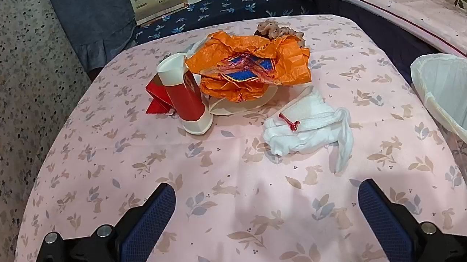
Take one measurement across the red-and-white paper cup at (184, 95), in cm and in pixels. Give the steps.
Physical size ≈ 3.6 cm
Edges: (171, 101), (199, 89)
Apparent size = √((199 - 171)² + (101 - 89)²) = 30 px
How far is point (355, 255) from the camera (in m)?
0.158
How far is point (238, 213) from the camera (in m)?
0.202
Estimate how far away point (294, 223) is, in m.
0.189
